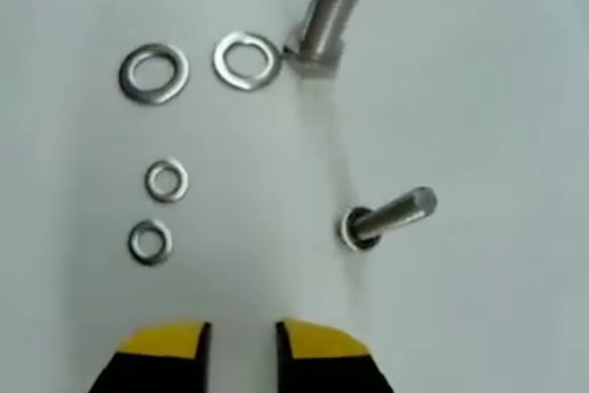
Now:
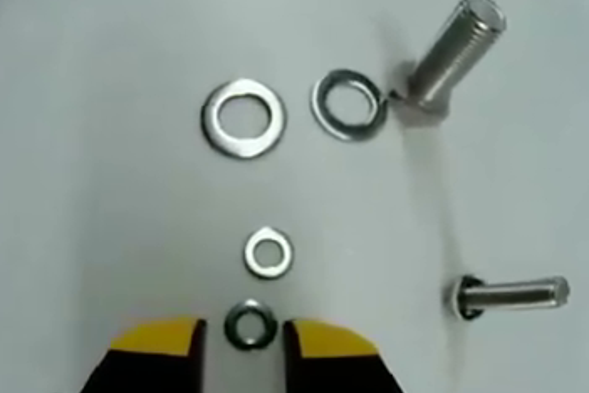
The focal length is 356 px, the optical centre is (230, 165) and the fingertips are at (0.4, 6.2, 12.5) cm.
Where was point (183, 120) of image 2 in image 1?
[106, 76]
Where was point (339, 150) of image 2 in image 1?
[237, 98]
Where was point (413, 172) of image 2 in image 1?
[305, 117]
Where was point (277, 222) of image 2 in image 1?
[177, 156]
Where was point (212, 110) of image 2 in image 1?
[128, 68]
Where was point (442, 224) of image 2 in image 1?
[332, 163]
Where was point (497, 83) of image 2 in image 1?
[404, 44]
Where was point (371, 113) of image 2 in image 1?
[267, 67]
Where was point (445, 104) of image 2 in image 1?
[335, 56]
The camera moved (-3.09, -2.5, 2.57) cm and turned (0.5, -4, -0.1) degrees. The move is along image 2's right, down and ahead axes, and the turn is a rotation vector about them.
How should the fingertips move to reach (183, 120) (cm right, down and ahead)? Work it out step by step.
Same point in image 1: (106, 76)
Lens distortion: too large to triangulate
Depth by eye ~ 14.9 cm
Right of the camera = (x - centre x) * depth / focal length = (183 - 230) * 14.9 / 356 = -2.0 cm
Down from the camera = (y - centre y) * depth / focal length = (120 - 165) * 14.9 / 356 = -1.9 cm
Offset = (right, down, depth) - fingertips = (-2.0, -1.9, 14.9) - (0.4, 6.2, 12.5) = (-2.4, -8.1, 2.4) cm
Between the fingers? no
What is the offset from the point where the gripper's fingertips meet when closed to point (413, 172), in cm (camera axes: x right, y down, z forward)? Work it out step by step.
Same point in image 1: (305, 117)
Lens distortion: too large to triangulate
Depth by eye ~ 13.9 cm
Right of the camera ~ 7.9 cm
Down from the camera ~ 0.3 cm
Offset = (right, down, depth) - fingertips = (7.9, 0.3, 13.9) - (0.4, 6.2, 12.5) = (7.5, -5.9, 1.4) cm
Between the fingers? no
